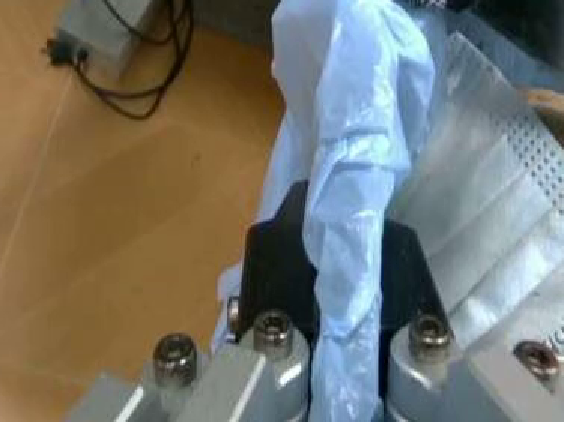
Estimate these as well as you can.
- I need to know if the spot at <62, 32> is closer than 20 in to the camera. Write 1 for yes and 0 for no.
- 0
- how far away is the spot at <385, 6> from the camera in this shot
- About 95 mm
